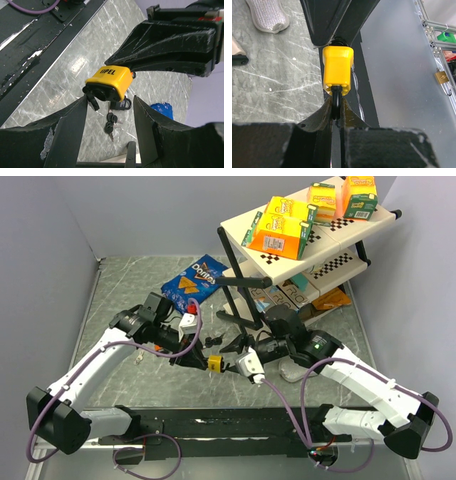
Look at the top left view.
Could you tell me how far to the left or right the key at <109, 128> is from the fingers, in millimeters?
Left by 11 millimeters
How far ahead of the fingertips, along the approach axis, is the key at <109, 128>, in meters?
0.09 meters
